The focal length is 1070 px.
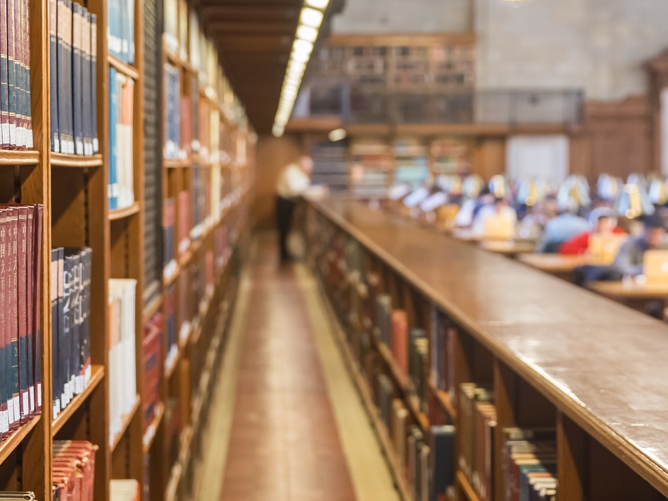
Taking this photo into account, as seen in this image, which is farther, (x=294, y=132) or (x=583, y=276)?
(x=294, y=132)

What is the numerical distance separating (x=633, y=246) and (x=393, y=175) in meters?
13.2

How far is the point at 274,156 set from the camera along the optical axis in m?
21.1

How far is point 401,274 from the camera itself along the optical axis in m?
4.81

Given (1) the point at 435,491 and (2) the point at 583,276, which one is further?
(2) the point at 583,276

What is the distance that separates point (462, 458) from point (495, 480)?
1.71 feet

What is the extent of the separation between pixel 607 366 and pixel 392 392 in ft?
10.7

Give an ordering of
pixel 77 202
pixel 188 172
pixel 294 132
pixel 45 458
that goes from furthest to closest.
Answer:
pixel 294 132
pixel 188 172
pixel 77 202
pixel 45 458

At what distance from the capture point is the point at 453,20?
21.3m

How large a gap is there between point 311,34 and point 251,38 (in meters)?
1.16

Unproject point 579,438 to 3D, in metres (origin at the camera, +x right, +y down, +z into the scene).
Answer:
(0.47, 0.36, 2.10)

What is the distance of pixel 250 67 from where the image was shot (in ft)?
27.6

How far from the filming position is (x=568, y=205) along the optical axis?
12.5 meters

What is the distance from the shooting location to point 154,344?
10.7 ft

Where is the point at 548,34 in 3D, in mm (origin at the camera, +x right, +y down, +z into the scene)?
(4067, -4109, 20874)

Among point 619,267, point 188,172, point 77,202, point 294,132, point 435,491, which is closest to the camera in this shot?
point 77,202

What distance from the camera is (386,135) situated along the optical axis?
67.2 feet

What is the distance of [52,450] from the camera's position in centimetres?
196

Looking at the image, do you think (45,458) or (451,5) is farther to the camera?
(451,5)

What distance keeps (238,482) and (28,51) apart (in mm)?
3707

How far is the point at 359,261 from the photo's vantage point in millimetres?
7478

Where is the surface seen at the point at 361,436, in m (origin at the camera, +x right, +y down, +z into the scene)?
(0.15, 1.03, 5.96)

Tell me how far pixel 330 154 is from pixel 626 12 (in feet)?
20.5
